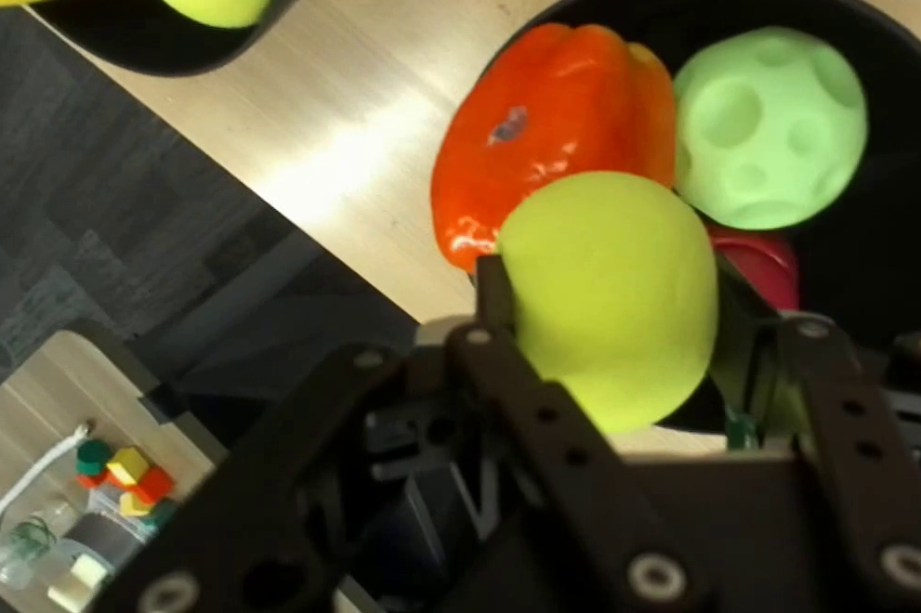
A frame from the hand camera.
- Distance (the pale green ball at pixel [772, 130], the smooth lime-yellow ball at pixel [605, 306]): 8.6 centimeters
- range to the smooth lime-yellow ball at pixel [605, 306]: 14.1 centimeters
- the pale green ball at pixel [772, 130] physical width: 5.3 centimeters
